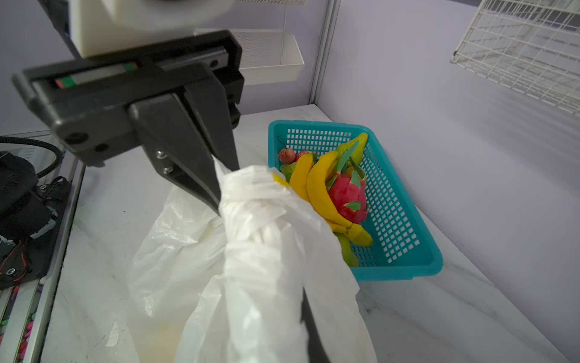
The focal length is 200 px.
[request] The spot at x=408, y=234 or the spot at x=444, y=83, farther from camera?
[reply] spot at x=444, y=83
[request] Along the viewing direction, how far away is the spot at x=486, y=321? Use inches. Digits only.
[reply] 13.7
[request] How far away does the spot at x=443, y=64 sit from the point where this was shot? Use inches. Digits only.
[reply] 16.1
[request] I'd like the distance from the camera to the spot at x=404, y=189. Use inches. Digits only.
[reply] 15.3
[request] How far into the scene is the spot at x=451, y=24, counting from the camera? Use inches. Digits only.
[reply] 15.2
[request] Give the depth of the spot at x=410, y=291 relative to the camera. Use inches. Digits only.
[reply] 14.5
